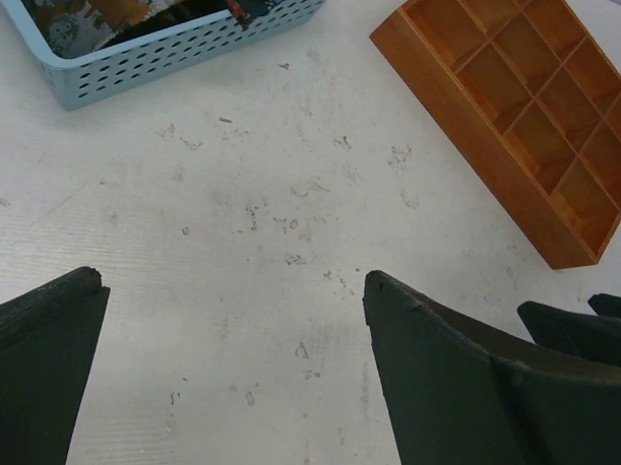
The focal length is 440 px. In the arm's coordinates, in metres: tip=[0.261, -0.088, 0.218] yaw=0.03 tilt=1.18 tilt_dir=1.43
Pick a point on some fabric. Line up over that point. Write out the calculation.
Fabric: pixel (82, 9)
Spot straight below the gripper: (140, 315)
Offset right in the image ≈ -0.064 m
Offset up in the image ≈ 0.201 m
Image right, in the arm's axes = (cos(yaw), sin(yaw)) = (cos(0.03), sin(0.03)) = (1.000, 0.030)
Image up, in the arm's axes = (-sin(yaw), cos(yaw)) = (-0.030, 1.000)
Move = offset right · image right + offset up · image up = -0.064 · (1.000, 0.030) + 0.201 · (-0.030, 1.000) = (-0.070, 0.199) m
Target = tip + move = (0.261, -0.088) + (-0.070, 0.199) = (0.191, 0.111) m
Distance to move = √((-0.070)² + 0.199²) = 0.211 m
Lined up already (within 0.02 m)? 0.211 ≥ 0.02, so no
